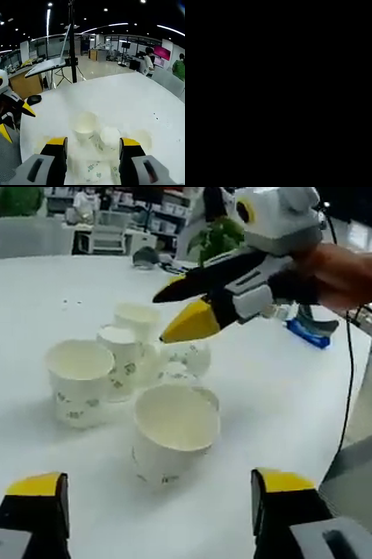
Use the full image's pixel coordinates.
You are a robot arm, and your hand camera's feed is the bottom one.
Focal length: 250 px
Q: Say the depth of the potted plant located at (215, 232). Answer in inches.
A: About 29.6in.
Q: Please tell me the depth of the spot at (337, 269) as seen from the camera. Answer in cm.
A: It's roughly 18.8cm from the lens.
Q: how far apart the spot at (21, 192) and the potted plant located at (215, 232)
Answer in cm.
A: I get 198.0cm.
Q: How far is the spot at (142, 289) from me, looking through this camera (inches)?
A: Depth: 29.2in.
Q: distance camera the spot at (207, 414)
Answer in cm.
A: 21.7cm from the camera.
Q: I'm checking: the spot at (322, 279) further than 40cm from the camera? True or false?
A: false
